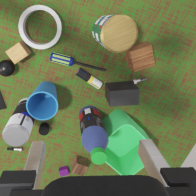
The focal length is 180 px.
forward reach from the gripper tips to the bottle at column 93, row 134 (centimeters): 20.1
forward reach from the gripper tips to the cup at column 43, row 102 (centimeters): 29.3
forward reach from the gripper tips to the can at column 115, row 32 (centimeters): 19.9
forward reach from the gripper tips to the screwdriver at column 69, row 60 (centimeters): 29.9
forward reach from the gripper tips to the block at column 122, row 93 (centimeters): 26.5
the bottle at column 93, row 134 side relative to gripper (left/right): right
